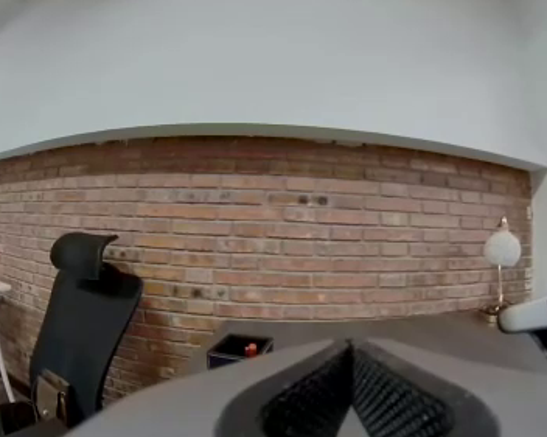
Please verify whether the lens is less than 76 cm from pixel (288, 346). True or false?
true
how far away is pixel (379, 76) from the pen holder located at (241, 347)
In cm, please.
About 92.5 cm apart.
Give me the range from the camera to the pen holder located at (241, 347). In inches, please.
That's 15.3 in.
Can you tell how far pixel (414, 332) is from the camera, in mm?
The depth is 599 mm.
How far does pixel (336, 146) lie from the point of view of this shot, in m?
It's 0.851 m away.
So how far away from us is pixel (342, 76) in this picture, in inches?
That's 29.0 in.
